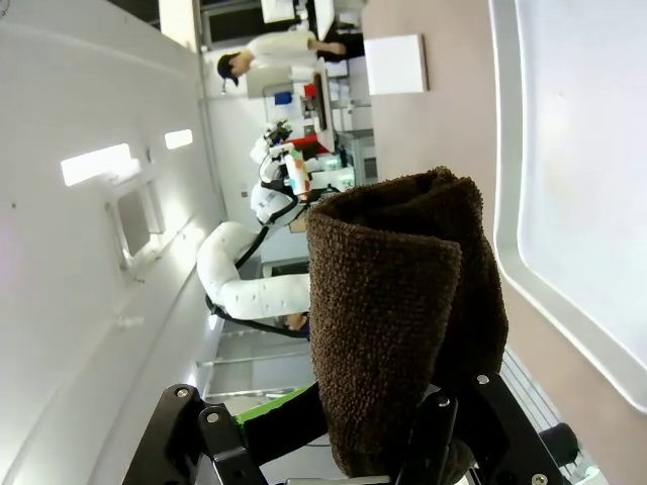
The surface at (91,46) farther than the surface at (20,202) by? (Unit: feet)
=> 2.3
Which sits in front relative to the camera, the surface at (60,372) or the surface at (154,15)?
=> surface at (60,372)
Which one's further back, the surface at (172,88) or the surface at (28,356)?
=> surface at (172,88)
Could you estimate how far the surface at (15,197) is from the camera? (Unit: feet)
=> 5.0
I'd like to know the distance between the surface at (60,372) and the surface at (15,197). (Unit: feet)
=> 3.4
